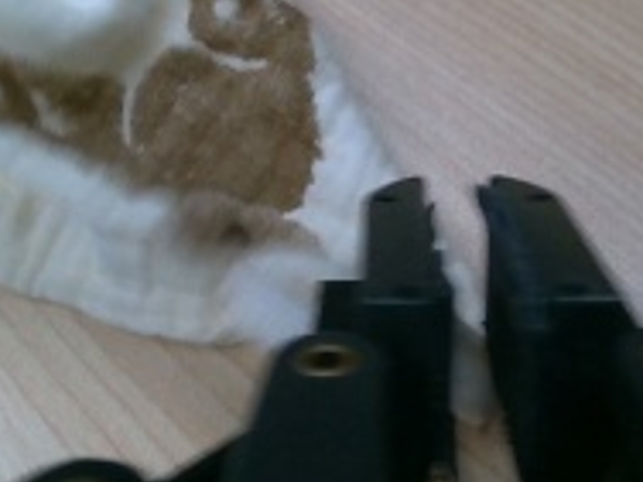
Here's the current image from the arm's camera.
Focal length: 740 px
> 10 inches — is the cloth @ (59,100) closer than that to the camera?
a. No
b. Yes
b
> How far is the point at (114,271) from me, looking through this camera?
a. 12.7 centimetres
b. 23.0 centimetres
a
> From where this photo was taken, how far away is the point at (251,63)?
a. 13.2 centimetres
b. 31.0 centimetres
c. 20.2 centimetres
a
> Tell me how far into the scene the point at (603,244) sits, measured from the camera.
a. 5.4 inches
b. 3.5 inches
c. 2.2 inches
a
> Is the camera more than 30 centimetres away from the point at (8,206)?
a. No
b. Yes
a
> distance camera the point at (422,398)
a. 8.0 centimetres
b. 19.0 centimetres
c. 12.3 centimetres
a
